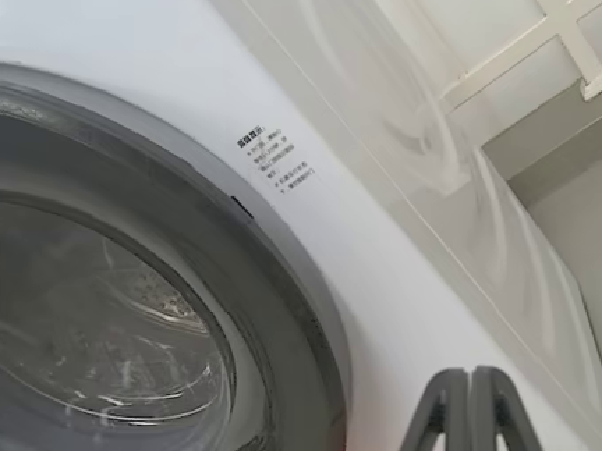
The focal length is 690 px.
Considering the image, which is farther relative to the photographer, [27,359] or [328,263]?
[27,359]

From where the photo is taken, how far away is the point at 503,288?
62.2cm

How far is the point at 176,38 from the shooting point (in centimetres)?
46.5

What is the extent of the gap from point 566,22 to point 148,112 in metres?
1.037

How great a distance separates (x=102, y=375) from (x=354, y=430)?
246 millimetres

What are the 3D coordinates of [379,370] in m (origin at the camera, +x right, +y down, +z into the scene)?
(0.060, 0.118, 0.549)

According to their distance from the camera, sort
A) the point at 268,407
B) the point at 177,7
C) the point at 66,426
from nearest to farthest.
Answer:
the point at 177,7 → the point at 268,407 → the point at 66,426

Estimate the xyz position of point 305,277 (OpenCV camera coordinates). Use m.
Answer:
(0.002, 0.038, 0.495)

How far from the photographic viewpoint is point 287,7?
0.568 meters

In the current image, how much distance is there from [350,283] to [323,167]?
3.58 inches

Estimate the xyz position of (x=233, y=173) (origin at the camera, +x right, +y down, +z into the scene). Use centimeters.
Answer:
(-4.5, -3.4, 49.7)

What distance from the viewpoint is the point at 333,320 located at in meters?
0.510

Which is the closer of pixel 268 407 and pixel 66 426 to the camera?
pixel 268 407

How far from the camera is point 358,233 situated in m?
0.497

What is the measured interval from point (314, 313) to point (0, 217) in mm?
253

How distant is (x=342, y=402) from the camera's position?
20.73 inches

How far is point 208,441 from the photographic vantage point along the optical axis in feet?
2.127

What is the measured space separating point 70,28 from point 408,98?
36.4cm

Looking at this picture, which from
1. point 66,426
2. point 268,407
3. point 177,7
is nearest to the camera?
point 177,7

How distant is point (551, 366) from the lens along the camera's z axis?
1.951 ft

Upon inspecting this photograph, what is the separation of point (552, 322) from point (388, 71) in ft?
1.027

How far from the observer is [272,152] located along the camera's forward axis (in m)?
0.485

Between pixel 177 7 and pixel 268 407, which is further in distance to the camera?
pixel 268 407
